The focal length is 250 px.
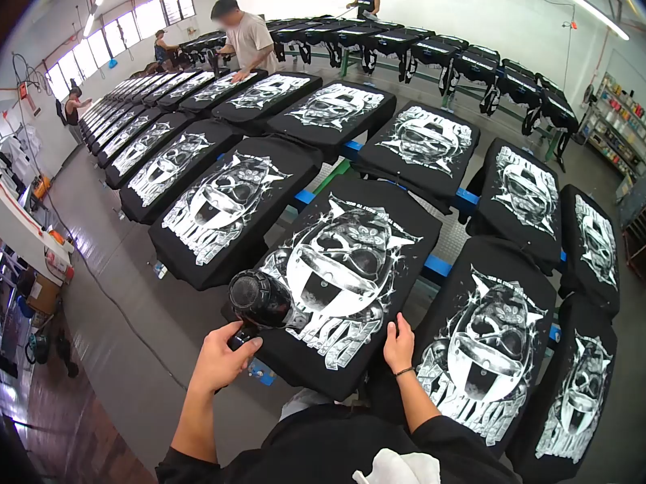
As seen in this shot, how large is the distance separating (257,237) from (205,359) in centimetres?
54.8

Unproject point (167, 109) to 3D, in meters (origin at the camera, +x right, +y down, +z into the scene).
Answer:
(-1.212, -1.012, 1.432)

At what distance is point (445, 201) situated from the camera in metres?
0.809

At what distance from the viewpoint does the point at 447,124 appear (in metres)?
1.021

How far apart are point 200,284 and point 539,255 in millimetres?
1162

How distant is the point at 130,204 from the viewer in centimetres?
93.8

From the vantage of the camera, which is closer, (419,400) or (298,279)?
(419,400)

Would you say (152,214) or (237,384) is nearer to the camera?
(152,214)

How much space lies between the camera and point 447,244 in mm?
1564

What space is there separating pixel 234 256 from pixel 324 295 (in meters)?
0.327

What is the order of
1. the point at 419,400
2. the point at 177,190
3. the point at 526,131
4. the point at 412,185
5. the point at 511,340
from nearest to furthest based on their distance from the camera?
the point at 419,400 → the point at 511,340 → the point at 412,185 → the point at 177,190 → the point at 526,131

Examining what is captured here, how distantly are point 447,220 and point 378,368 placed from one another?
1.516 meters

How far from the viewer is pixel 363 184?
82.9cm

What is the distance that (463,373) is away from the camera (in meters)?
0.493

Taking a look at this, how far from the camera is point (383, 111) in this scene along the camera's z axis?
1137 mm

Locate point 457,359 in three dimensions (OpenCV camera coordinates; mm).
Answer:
(341, 303, 516)

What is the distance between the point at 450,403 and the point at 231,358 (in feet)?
1.723

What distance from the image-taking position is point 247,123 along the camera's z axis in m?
1.133

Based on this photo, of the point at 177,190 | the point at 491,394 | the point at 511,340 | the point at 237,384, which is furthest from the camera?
the point at 237,384

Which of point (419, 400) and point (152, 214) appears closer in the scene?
point (419, 400)

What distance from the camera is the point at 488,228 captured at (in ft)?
2.387

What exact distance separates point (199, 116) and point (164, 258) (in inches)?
39.55

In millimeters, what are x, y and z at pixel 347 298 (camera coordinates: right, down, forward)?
(63, 146, 635)
